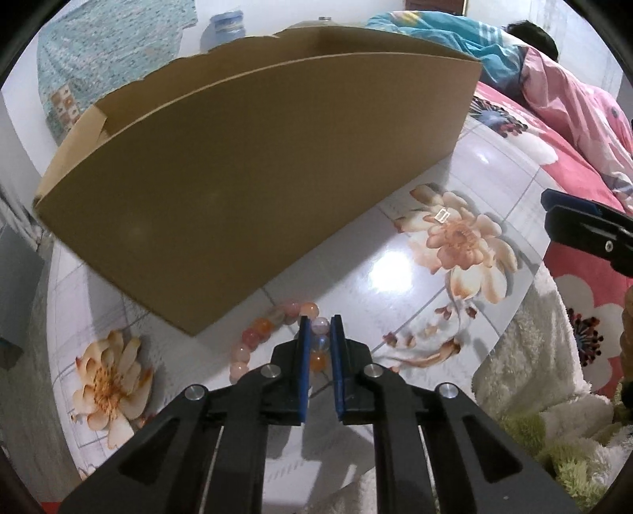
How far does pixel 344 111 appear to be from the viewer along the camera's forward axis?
0.083 metres

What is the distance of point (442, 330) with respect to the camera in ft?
0.415

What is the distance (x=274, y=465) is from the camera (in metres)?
0.092

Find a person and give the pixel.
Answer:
(530, 43)

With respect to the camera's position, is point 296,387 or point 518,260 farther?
point 518,260

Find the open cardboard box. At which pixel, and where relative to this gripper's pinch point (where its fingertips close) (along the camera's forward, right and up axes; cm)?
[245,189], offset (-4.9, -2.5, 6.2)

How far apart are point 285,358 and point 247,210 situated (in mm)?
59

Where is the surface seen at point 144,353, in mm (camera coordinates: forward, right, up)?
(120, -111, -56)

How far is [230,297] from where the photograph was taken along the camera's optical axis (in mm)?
124

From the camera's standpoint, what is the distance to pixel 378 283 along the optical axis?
143mm

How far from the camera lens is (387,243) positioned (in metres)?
0.158

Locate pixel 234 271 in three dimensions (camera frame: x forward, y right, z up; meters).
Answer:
(0.111, -0.039, -0.002)

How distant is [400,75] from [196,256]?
122mm

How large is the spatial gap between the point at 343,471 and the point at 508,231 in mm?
217

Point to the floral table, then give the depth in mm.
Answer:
[388, 276], 146 mm

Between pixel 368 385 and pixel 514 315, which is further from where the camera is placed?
pixel 514 315

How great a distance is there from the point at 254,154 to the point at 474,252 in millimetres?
161

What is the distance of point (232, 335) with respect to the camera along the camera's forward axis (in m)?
0.129

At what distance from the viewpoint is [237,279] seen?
0.384 feet
